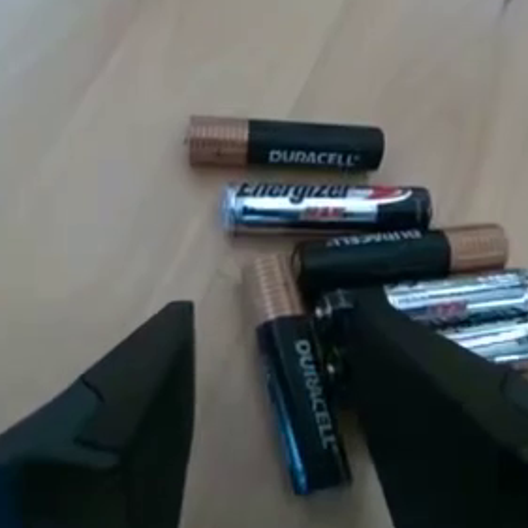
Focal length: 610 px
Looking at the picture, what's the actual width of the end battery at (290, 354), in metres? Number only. 0.011
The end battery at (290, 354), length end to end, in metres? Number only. 0.043
